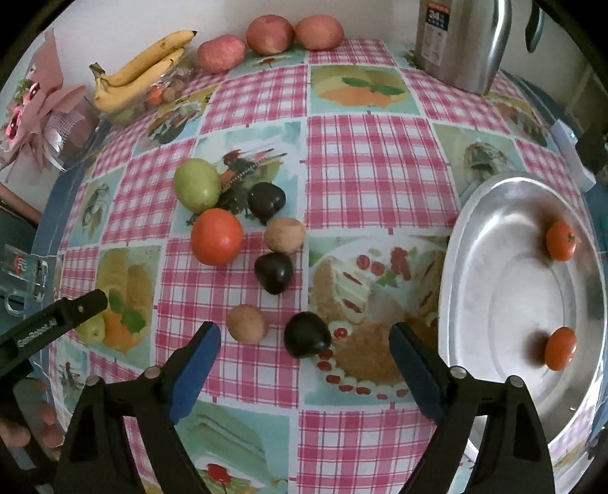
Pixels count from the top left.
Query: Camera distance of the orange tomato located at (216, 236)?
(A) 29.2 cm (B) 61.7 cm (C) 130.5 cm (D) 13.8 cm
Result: D
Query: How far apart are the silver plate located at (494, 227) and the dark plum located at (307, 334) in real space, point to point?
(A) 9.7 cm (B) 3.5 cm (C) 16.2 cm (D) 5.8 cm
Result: C
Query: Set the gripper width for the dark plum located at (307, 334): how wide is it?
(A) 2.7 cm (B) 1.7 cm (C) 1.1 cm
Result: A
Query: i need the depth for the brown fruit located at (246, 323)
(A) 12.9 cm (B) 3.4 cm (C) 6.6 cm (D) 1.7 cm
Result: A
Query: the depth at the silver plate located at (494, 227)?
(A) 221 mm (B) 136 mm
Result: B
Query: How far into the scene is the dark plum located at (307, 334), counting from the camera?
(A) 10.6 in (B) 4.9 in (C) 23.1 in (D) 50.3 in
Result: B
